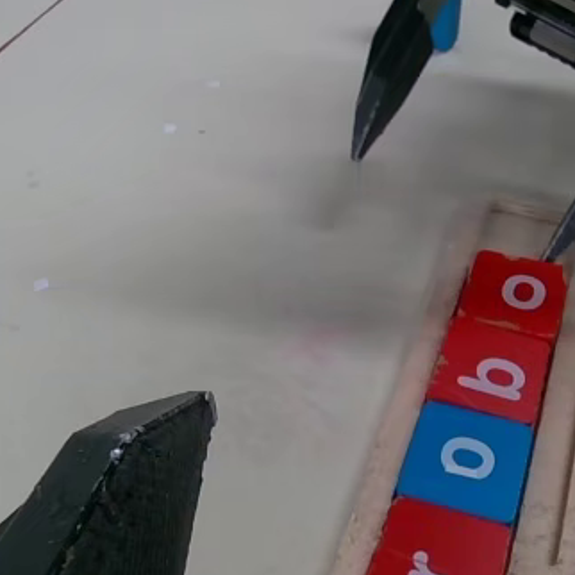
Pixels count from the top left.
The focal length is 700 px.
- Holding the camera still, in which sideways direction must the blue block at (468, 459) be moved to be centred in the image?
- left
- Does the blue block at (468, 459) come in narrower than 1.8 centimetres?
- nope
